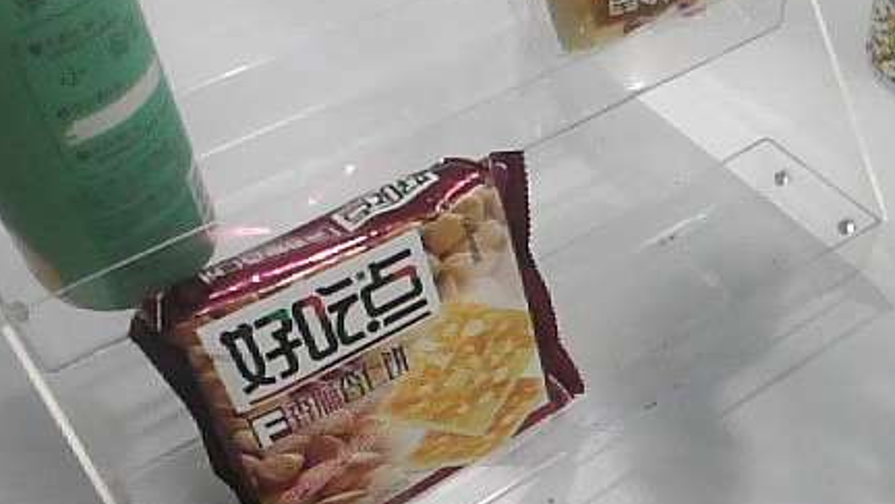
Find the depth of the green bottle.
Approximately 29 centimetres.
width check, the red cracker packet vs 30 centimetres: is it wider
No.
Estimate the camera's range to the red cracker packet.
Approximately 36 centimetres.
